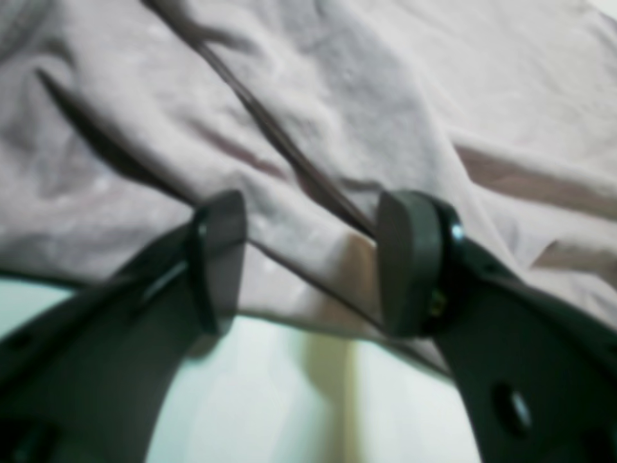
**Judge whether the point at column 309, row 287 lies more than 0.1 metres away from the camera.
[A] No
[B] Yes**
B

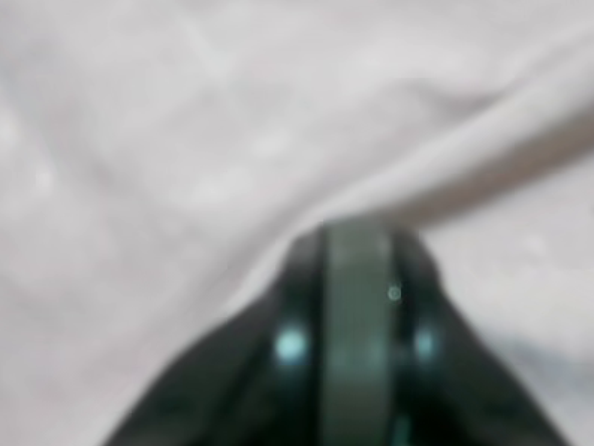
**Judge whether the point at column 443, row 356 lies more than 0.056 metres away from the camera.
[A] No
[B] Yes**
B

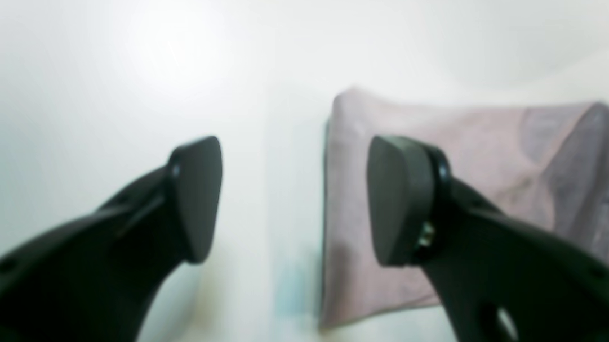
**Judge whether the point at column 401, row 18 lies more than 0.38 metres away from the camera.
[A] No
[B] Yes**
A

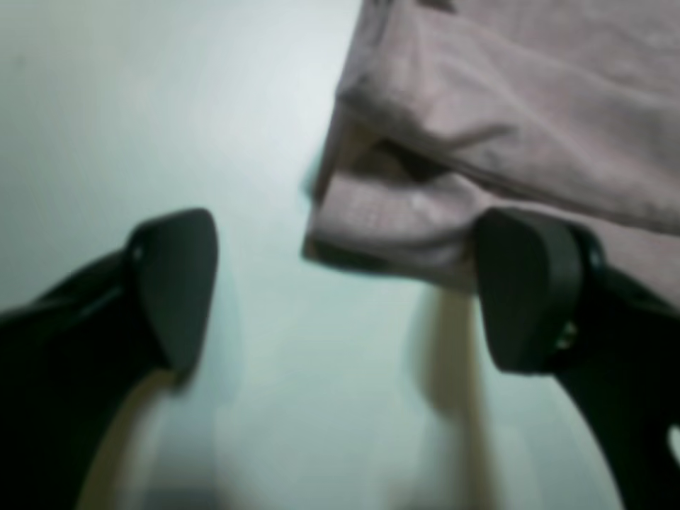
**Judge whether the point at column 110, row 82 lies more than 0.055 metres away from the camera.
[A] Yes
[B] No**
A

